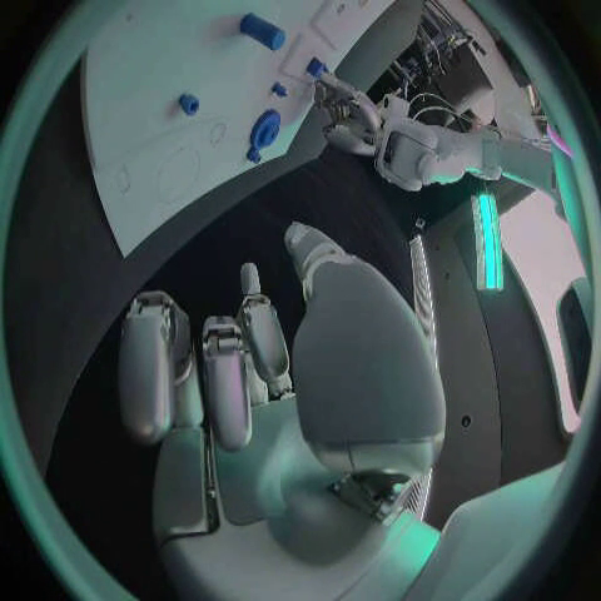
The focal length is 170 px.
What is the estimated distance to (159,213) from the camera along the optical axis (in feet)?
0.530

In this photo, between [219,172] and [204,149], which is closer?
[204,149]

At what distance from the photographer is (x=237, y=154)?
0.727ft

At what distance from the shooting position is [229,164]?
0.225 metres

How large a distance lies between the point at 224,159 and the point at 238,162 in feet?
0.128

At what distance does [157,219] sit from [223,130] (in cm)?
12.3

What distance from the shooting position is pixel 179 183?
0.161 m

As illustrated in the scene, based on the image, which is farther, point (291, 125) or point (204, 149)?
point (291, 125)

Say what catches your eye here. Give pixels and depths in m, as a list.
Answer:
- blue round disc (263, 128): 0.205 m

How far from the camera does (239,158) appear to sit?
235 mm

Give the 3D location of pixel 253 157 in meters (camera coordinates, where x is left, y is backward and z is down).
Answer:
(0.072, -0.242, -0.194)

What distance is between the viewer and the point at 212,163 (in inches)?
7.44

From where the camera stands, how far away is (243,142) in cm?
21.0

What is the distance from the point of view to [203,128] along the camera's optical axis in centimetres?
13.2

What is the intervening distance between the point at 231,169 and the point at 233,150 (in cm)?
3.6

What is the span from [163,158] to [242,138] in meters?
0.129

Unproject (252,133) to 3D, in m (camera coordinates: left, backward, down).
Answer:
(0.067, -0.206, -0.205)
